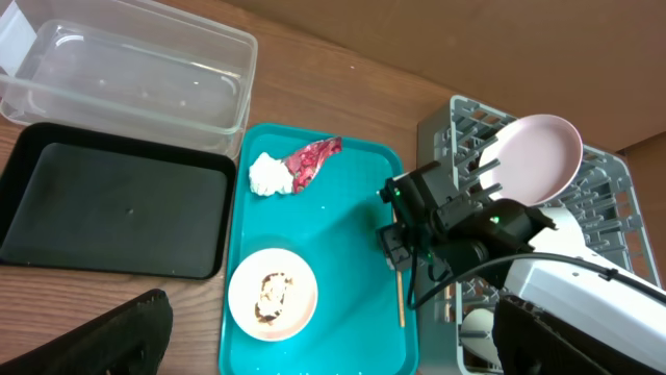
In this shot, the vertical image direction of the white bowl at [272, 260] with respect to the black tray at [117, 201] is down.
The way the white bowl at [272, 260] must go, vertically in the frame, to land at the red wrapper is up.
The horizontal direction the black tray at [117, 201] must move in the image to reach the red wrapper is right.
Left/right direction to push the white bowl at [272, 260] to the black tray at [117, 201]: left.
